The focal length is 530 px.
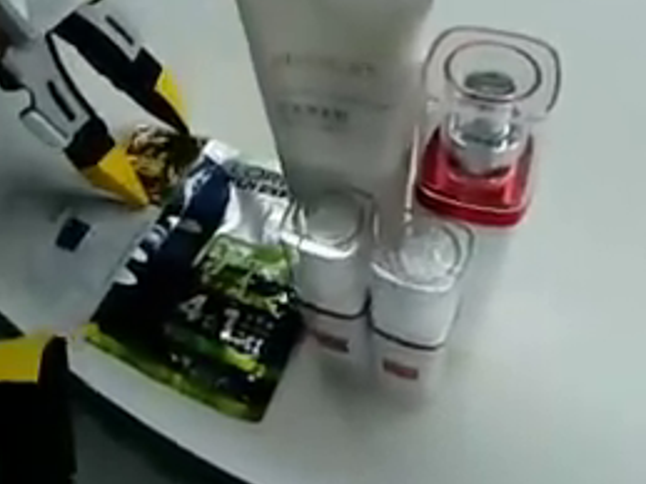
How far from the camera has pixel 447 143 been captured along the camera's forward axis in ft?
0.49

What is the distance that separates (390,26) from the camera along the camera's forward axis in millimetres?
128

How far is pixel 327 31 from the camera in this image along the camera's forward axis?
0.443 feet

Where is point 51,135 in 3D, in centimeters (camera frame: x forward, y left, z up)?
(26.5, 15.4, 5.1)

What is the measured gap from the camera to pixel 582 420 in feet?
0.73

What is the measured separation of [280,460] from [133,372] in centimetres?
9.0

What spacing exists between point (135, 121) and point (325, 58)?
27.5cm

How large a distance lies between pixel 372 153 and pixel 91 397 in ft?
0.69

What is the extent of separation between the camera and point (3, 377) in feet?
0.29

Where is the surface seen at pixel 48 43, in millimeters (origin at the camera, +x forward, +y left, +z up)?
(256, 160, 102)

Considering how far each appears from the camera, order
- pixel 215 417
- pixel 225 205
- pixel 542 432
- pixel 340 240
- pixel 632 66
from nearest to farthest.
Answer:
1. pixel 340 240
2. pixel 542 432
3. pixel 215 417
4. pixel 225 205
5. pixel 632 66

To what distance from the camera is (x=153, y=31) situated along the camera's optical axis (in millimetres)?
443

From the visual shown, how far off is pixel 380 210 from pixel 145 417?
172 mm

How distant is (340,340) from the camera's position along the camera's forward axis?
8.18 inches

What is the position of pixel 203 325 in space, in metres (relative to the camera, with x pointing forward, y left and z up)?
(0.275, 0.063, -0.046)

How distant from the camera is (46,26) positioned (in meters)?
0.22

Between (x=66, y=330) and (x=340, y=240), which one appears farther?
(x=66, y=330)

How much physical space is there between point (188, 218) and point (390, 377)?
0.16 m

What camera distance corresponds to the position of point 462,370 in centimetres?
24.9

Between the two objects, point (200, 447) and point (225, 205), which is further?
point (225, 205)

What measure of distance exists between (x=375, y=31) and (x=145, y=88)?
23.7cm

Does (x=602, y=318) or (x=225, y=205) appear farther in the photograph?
(x=225, y=205)

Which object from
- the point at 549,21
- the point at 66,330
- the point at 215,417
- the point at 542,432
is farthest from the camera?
the point at 549,21
